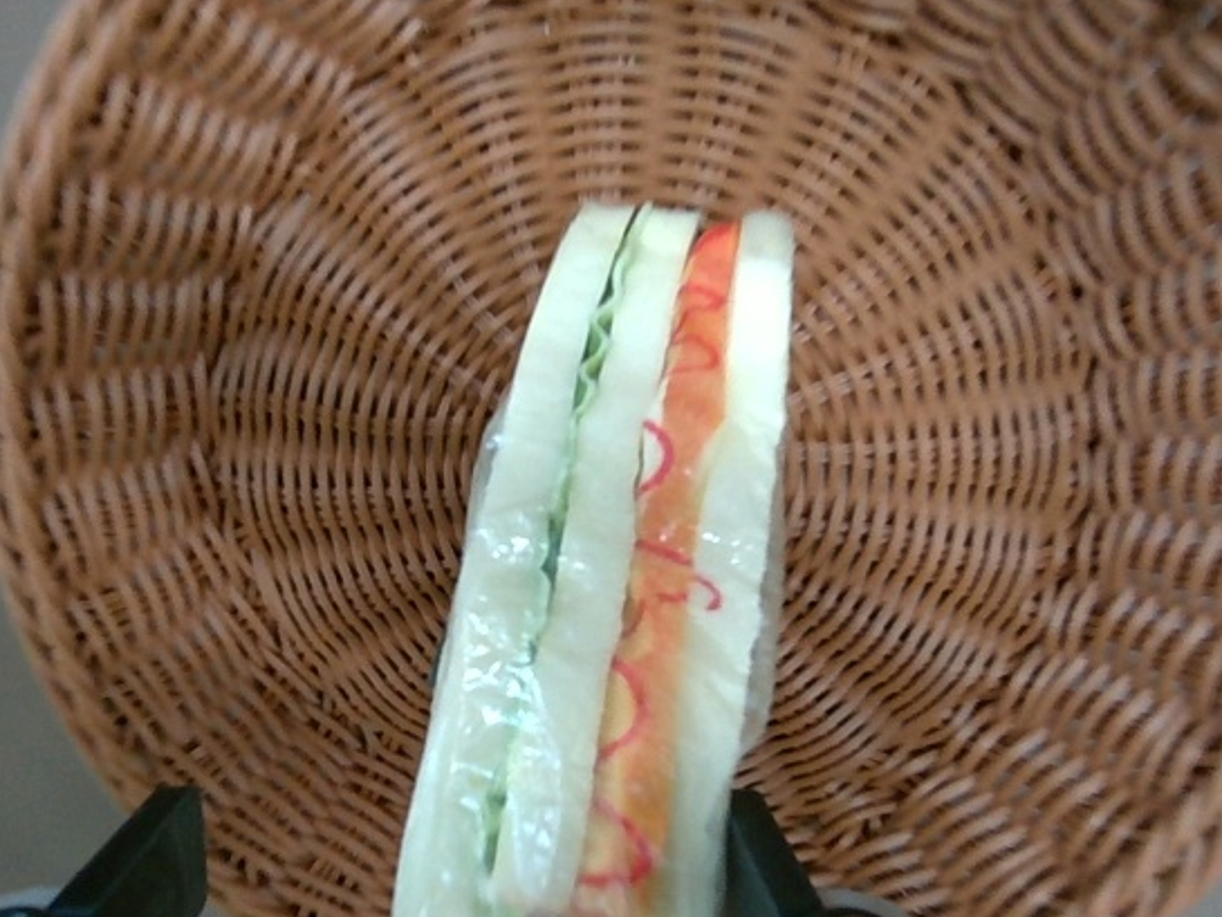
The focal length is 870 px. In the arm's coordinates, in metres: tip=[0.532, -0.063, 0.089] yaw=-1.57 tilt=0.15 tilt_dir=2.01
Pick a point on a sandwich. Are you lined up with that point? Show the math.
Sandwich: at (628, 646)
Where the gripper would land: (466, 801)
Gap right in the image: about 0.030 m
Gap up in the image: about 0.036 m
Image right, in the arm's axes = (cos(yaw), sin(yaw)) = (cos(-1.57), sin(-1.57)) = (0.001, -1.000)
Image up, in the arm's axes = (-sin(yaw), cos(yaw)) = (1.000, 0.001)
Move = gap right * image right + gap up * image up = 0.030 * (0.001, -1.000) + 0.036 * (1.000, 0.001) = (0.036, -0.030) m
New position = tip + move = (0.532, -0.063) + (0.036, -0.030) = (0.568, -0.093) m
Length of the move = sqrt(0.036^2 + (-0.030)^2) = 0.047 m
Lined up (within 0.02 m)? 0.047 >= 0.02, so no
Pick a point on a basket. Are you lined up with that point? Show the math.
Basket: at (209, 420)
Where the gripper would land: (466, 801)
Gap right in the image: about -0.082 m
Gap up in the image: about 0.064 m
Image right, in the arm's axes = (cos(yaw), sin(yaw)) = (cos(-1.57), sin(-1.57)) = (0.001, -1.000)
Image up, in the arm's axes = (-sin(yaw), cos(yaw)) = (1.000, 0.001)
Move = gap right * image right + gap up * image up = -0.082 * (0.001, -1.000) + 0.064 * (1.000, 0.001) = (0.064, 0.082) m
New position = tip + move = (0.532, -0.063) + (0.064, 0.082) = (0.596, 0.019) m
Length of the move = sqrt(0.064^2 + 0.082^2) = 0.104 m
Lined up (within 0.02 m)? 0.104 >= 0.02, so no
